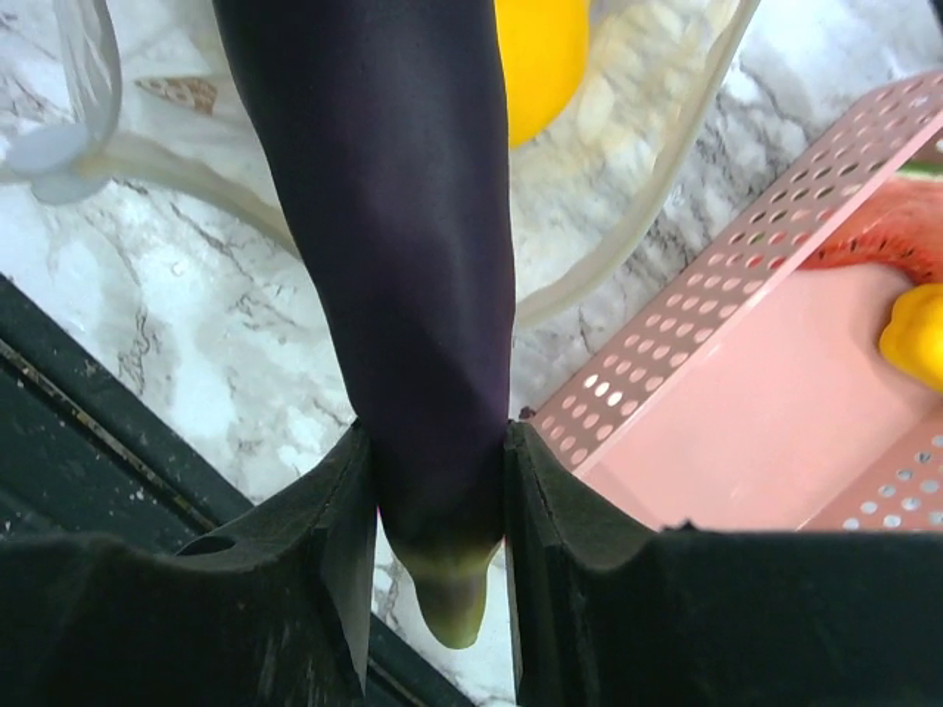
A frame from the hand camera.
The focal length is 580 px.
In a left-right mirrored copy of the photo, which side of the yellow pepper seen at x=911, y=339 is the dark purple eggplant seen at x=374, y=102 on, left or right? Right
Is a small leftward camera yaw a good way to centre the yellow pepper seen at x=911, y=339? No
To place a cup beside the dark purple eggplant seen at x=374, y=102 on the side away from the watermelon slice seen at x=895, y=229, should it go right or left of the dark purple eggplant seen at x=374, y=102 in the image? Left
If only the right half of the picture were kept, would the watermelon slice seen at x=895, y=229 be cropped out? No
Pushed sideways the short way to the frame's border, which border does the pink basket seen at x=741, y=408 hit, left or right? Right
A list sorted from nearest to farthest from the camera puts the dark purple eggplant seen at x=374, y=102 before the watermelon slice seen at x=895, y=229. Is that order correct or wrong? Correct
